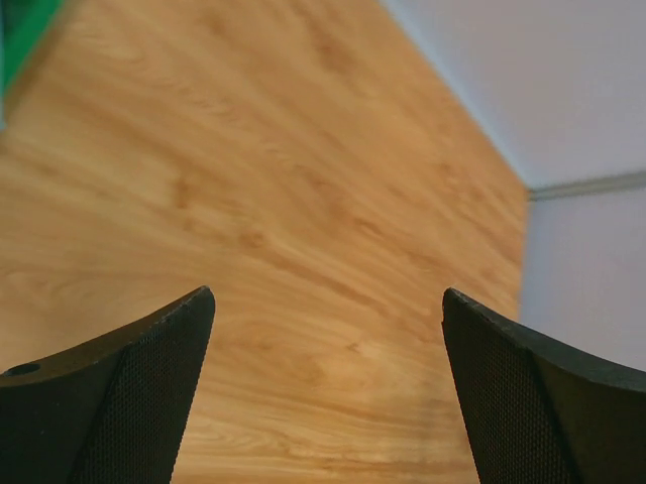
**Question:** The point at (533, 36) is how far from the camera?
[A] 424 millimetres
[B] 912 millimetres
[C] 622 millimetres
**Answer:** C

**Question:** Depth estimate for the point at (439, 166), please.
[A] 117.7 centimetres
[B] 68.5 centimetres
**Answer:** B

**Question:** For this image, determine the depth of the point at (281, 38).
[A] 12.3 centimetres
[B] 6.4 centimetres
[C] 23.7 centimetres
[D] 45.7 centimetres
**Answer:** D

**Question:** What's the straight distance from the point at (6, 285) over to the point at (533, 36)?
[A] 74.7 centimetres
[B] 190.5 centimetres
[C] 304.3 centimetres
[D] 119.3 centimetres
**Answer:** A

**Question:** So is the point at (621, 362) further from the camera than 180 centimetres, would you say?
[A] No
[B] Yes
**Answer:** A

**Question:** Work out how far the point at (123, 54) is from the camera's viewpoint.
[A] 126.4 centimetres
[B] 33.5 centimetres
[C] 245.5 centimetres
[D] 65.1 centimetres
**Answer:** B

